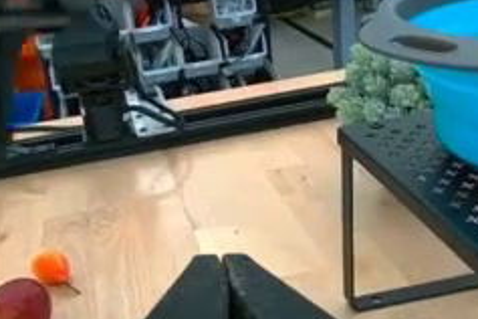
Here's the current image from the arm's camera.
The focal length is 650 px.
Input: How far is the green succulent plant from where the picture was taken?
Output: 54.8 centimeters
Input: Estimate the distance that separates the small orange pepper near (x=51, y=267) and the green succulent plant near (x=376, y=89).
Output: 31.1 centimeters
